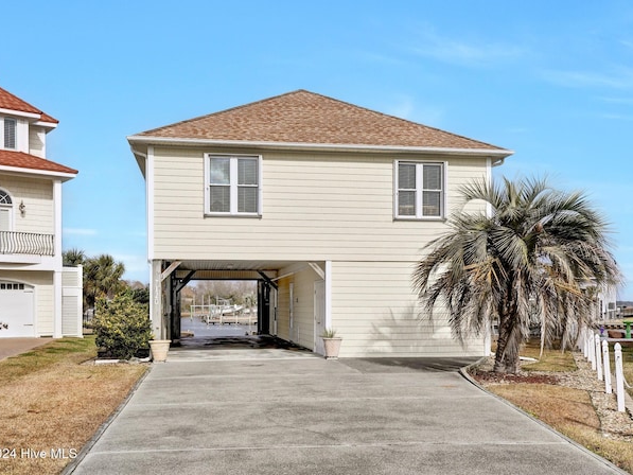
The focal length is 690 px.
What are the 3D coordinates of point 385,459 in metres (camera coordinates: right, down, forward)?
(0.76, 2.46, 7.63)

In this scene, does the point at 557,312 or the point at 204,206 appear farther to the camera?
the point at 204,206

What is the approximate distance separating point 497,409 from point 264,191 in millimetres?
10008

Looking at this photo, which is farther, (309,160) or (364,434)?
(309,160)

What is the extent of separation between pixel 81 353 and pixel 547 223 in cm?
1413

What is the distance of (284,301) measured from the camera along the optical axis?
28138mm

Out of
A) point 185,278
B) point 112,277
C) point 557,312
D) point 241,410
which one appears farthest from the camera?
point 112,277

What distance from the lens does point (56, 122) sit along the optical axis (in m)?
30.3

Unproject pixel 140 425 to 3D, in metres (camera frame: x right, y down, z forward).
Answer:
(-2.42, 2.59, 9.46)

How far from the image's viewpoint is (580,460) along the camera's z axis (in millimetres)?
7655

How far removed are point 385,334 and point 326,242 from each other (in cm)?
307

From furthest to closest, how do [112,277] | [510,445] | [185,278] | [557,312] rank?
[112,277] → [185,278] → [557,312] → [510,445]

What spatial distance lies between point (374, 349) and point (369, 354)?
0.21 metres

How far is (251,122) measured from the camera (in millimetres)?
19917

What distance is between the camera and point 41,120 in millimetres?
29800

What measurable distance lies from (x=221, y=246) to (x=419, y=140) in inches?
252

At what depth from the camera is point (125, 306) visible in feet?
58.7

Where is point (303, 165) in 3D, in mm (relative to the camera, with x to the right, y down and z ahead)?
(-354, -1991, 19124)

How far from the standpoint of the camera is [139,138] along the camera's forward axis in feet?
58.9

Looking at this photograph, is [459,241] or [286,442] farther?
[459,241]

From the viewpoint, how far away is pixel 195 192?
1848 cm

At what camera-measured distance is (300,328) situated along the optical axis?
24.0 m

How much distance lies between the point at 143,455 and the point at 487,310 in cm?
875
